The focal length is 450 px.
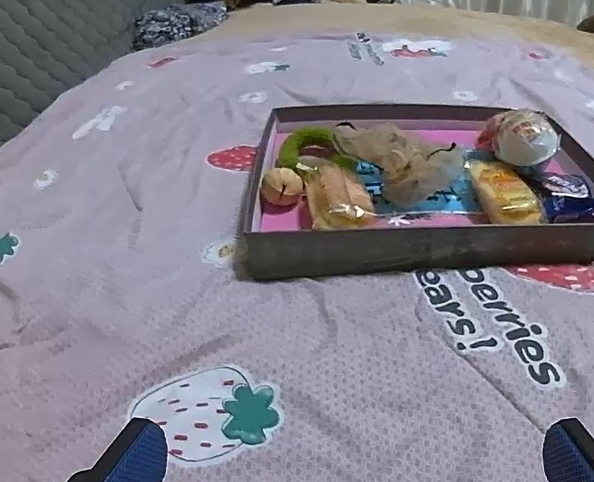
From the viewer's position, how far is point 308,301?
0.278 m

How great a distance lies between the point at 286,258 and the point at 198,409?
121 mm

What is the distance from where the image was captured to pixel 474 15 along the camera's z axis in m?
1.324

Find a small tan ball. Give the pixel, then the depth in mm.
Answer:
(281, 186), 353 mm

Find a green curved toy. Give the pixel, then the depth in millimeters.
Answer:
(304,143), 435 millimeters

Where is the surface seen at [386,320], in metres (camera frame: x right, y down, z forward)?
(0.052, 0.046, 0.257)

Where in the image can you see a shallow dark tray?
[440,252]

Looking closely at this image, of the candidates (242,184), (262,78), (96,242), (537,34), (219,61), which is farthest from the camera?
(537,34)

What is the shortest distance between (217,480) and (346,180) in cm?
23.4

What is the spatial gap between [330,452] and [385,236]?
0.483 ft

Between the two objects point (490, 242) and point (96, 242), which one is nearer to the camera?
point (490, 242)

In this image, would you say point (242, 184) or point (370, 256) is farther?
point (242, 184)

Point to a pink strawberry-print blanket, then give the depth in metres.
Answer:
[367, 344], 0.241 metres

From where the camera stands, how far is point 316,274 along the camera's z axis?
0.302 m

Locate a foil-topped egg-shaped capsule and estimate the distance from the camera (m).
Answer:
(523, 137), 0.322 m

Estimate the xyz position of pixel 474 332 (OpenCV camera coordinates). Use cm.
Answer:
(10.0, 5.1, 23.9)

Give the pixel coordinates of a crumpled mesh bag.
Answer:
[410, 163]

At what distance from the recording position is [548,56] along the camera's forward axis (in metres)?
0.782

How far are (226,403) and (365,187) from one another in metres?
0.219

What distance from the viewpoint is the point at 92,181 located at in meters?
0.428

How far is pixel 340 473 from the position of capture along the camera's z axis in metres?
0.176

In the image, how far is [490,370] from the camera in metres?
0.212

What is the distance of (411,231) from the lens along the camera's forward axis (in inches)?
11.23
